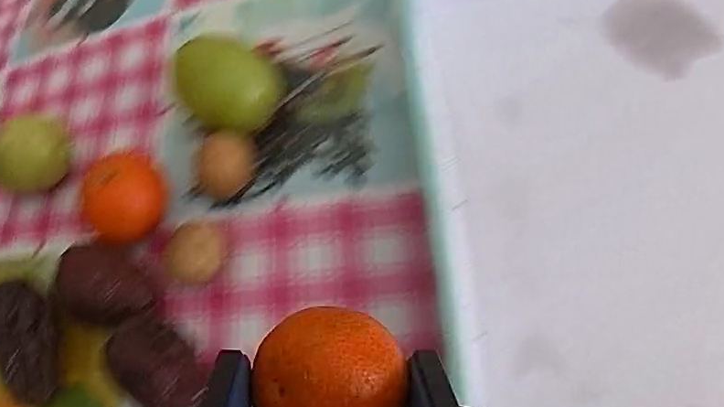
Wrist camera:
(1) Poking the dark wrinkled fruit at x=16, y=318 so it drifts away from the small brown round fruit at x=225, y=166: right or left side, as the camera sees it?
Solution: right
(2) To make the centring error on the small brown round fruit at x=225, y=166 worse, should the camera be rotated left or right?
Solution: right
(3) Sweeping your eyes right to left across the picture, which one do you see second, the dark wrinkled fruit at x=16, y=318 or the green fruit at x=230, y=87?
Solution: the dark wrinkled fruit
